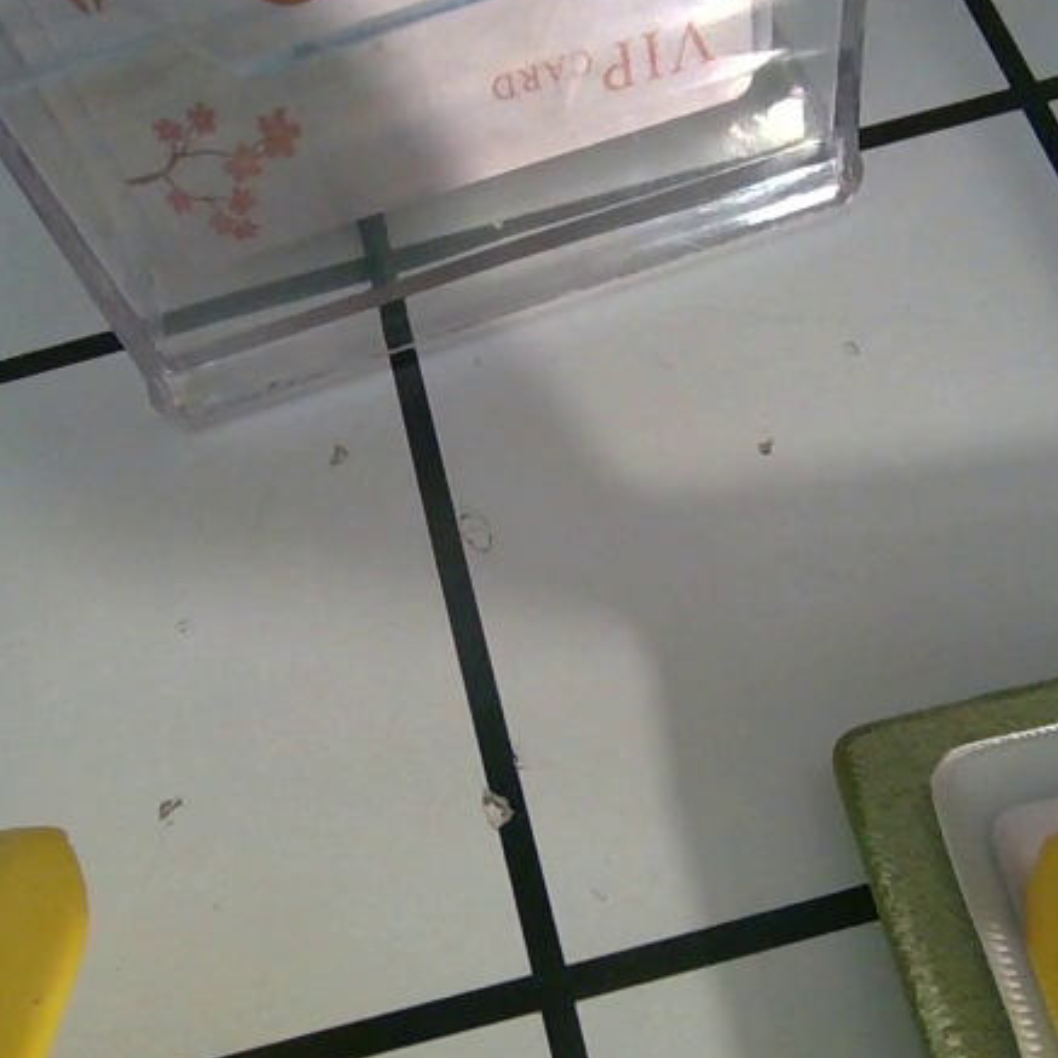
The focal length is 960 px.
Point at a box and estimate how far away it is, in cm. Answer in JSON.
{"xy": [265, 139], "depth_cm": 12.4}
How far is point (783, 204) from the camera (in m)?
0.14
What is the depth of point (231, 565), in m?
0.13
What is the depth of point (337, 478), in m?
0.13
